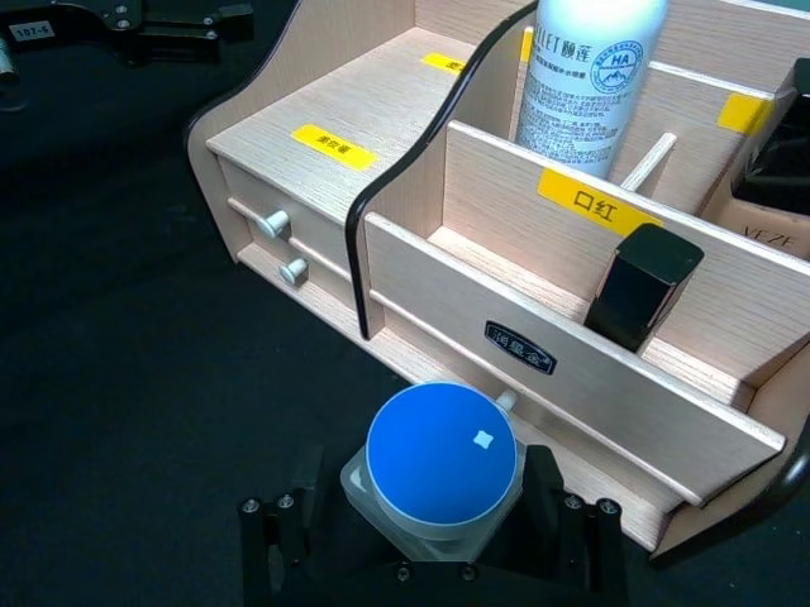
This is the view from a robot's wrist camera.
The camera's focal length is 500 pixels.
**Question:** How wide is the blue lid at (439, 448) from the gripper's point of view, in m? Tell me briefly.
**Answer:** Width-wise, the blue lid at (439, 448) comes in at 0.052 m.

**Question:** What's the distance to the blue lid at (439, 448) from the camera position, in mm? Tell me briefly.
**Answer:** In this image, the depth of the blue lid at (439, 448) is roughly 176 mm.

